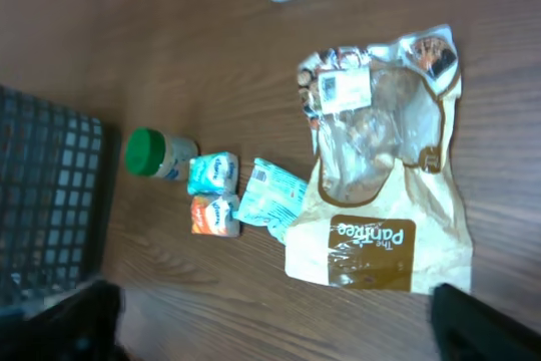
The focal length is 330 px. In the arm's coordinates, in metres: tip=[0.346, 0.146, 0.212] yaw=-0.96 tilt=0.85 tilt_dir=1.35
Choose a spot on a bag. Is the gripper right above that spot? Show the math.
Bag: pixel (380, 159)
Where the gripper would land: (439, 257)
Offset right in the picture ≈ -0.043 m
Offset up in the picture ≈ 0.082 m
Picture right, in the arm's axes = (cos(yaw), sin(yaw)) = (cos(-0.96), sin(-0.96)) = (0.574, -0.819)
Picture up, in the arm's axes = (-sin(yaw), cos(yaw)) = (0.819, 0.574)
Move = offset right · picture right + offset up · picture up = -0.043 · (0.574, -0.819) + 0.082 · (0.819, 0.574) = (0.042, 0.082) m
Goal = tip + move = (0.346, 0.146) + (0.042, 0.082) = (0.388, 0.228) m
Length of the move = √(0.042² + 0.082²) = 0.092 m
Lined up (within 0.02 m)? 0.092 ≥ 0.02, so no
